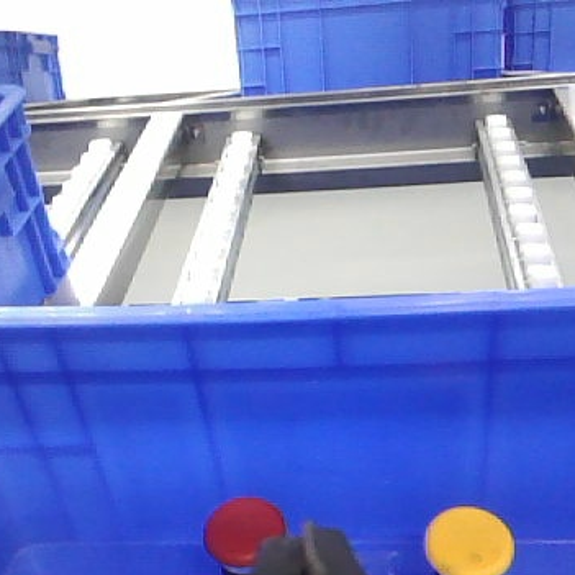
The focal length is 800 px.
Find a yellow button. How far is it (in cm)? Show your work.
Location: (469, 547)
Opposite edges: (426, 545), (513, 545)
Size in the image = 513 - 426 = 87 px
True size ≈ 3.8 cm
Depth = focal length · true size / size in the image = 800 · 3.8 / 87 = 34.9 cm
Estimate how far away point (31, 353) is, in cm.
39.0
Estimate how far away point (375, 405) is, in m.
0.39
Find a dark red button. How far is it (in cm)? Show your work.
Location: (244, 523)
Opposite edges: (213, 556), (269, 503)
Size in the image = √((269 - 213)² + (556 - 503)²) = 77 px
True size ≈ 3.7 cm
Depth = focal length · true size / size in the image = 800 · 3.7 / 77 = 38.4 cm
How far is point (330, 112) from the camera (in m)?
1.00
